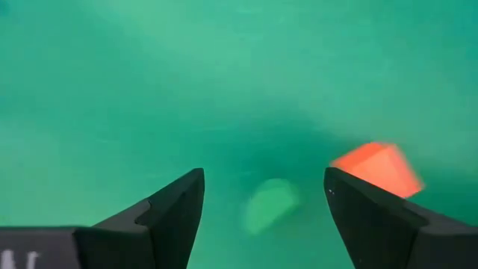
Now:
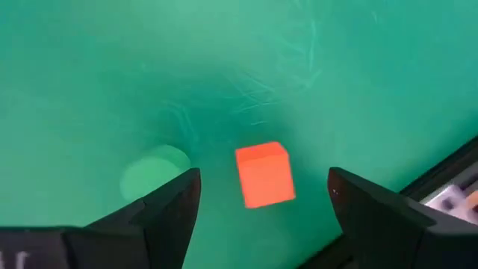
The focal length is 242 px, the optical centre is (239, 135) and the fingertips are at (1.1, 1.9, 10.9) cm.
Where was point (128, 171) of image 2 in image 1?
[245, 207]
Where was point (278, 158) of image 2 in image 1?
[380, 155]
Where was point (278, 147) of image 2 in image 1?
[376, 146]
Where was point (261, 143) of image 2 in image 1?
[356, 149]
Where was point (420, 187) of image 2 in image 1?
out of view
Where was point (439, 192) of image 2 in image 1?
out of view
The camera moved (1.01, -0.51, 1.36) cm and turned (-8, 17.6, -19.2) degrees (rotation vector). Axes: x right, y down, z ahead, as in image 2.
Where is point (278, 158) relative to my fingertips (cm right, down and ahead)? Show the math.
Same point in image 1: (380, 155)
Lens distortion: small, but the shift is too small to rely on once the turn is undone
Estimated depth ~ 14.1 cm
Right of the camera = (x - centre x) * depth / focal length = (278 - 239) * 14.1 / 242 = 2.3 cm
Down from the camera = (y - centre y) * depth / focal length = (158 - 135) * 14.1 / 242 = 1.3 cm
From the fingertips = (right, down, depth) - fingertips = (2.3, 1.3, 14.1) - (1.1, 1.9, 10.9) = (1.2, -0.6, 3.2) cm
Between the fingers? no
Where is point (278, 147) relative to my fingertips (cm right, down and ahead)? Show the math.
Same point in image 1: (376, 146)
Lens distortion: small
Without the rotation = (376, 146) rotated by (8, -17.6, 19.2) degrees = (286, 141)
Disparity in x = 286 - 278 = 8 px, too small to triangulate
Estimated depth ~ 15.8 cm
Right of the camera = (x - centre x) * depth / focal length = (278 - 239) * 15.8 / 242 = 2.5 cm
Down from the camera = (y - centre y) * depth / focal length = (147 - 135) * 15.8 / 242 = 0.8 cm
From the fingertips = (right, down, depth) - fingertips = (2.5, 0.8, 15.8) - (1.1, 1.9, 10.9) = (1.4, -1.1, 4.9) cm
Between the fingers? no
